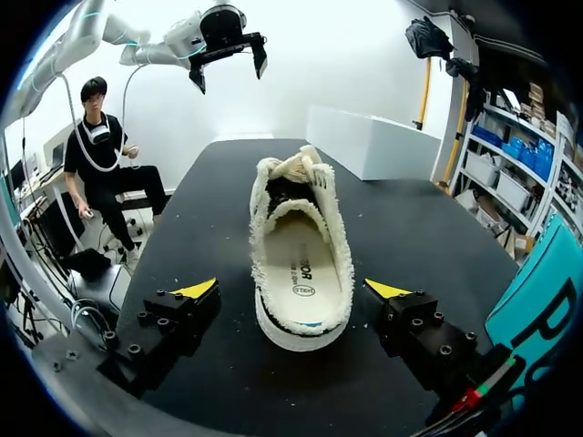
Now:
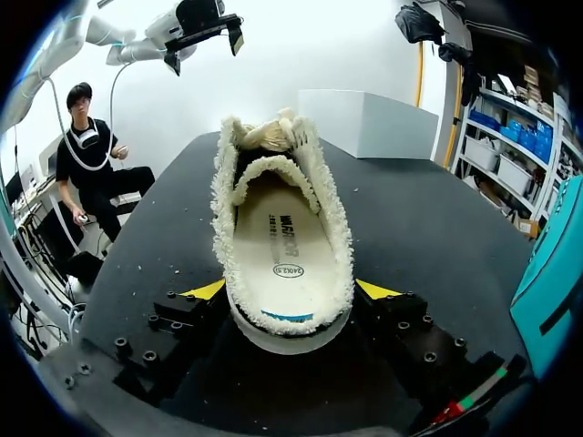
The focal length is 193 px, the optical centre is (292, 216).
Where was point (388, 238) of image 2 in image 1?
[384, 257]
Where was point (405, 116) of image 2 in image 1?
[409, 141]
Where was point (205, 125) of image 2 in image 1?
[215, 130]
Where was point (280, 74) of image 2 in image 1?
[290, 84]
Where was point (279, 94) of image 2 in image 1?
[288, 104]
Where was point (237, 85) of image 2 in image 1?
[248, 92]
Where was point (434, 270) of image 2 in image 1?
[421, 286]
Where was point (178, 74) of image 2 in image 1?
[203, 92]
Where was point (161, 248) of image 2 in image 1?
[193, 258]
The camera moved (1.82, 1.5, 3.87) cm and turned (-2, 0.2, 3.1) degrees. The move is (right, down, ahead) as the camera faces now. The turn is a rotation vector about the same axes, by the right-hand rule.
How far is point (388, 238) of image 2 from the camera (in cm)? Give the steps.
In image 1: (384, 257)
Lens distortion: too large to triangulate
Depth ≈ 17.2 cm
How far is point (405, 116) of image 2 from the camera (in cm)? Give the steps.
In image 1: (409, 141)
Lens distortion: too large to triangulate
Depth ≈ 34.6 cm
